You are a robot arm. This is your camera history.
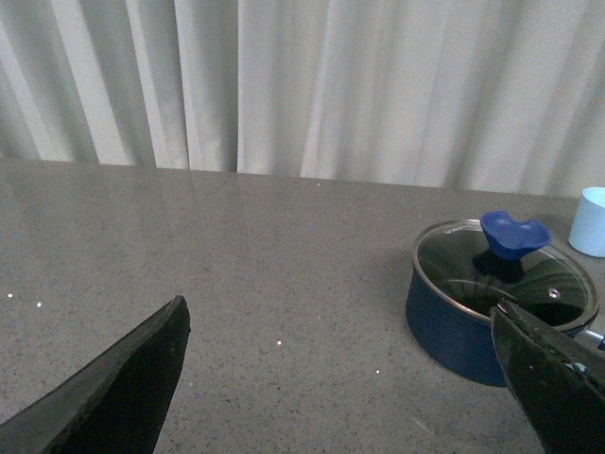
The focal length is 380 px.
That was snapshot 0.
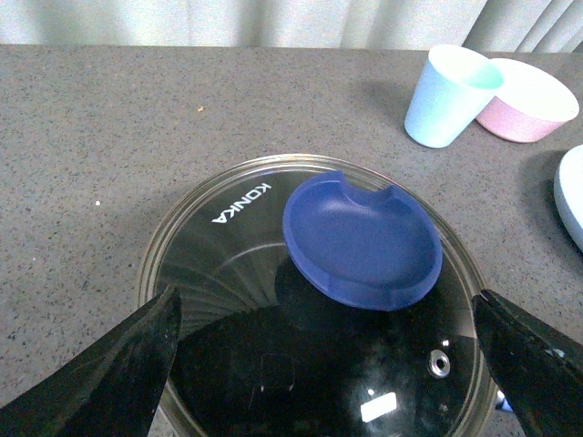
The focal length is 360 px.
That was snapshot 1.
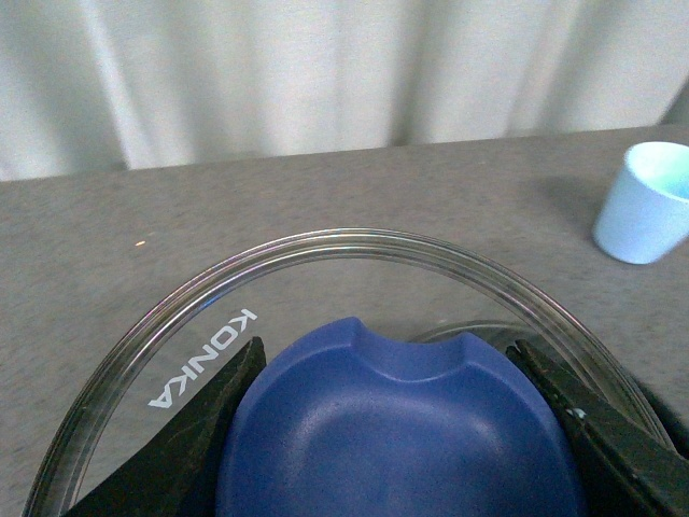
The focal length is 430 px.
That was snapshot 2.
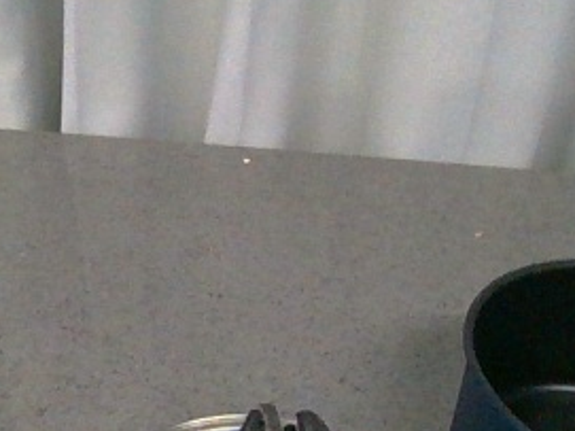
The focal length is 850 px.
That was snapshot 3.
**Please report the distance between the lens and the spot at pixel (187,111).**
around 744 mm

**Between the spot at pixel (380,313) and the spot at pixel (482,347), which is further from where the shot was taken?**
the spot at pixel (380,313)

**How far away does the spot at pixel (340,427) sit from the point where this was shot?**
around 446 mm

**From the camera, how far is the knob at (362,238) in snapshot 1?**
around 138 mm

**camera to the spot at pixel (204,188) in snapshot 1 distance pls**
around 186 mm

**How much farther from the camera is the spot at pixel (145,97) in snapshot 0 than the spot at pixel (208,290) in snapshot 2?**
542 mm

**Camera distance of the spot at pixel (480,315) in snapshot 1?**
around 98 mm

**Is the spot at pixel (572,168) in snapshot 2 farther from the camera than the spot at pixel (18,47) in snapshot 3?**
nope

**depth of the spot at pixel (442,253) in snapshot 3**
around 610 mm

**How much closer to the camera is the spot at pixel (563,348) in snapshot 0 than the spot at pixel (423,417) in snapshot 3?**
380 mm

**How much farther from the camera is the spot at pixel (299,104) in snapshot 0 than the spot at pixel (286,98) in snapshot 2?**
269 mm

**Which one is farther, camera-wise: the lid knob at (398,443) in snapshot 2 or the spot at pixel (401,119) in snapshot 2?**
the spot at pixel (401,119) in snapshot 2

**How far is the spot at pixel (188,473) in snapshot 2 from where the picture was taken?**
around 67 mm

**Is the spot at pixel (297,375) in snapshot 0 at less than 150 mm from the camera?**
nope

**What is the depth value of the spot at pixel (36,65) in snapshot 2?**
around 365 mm

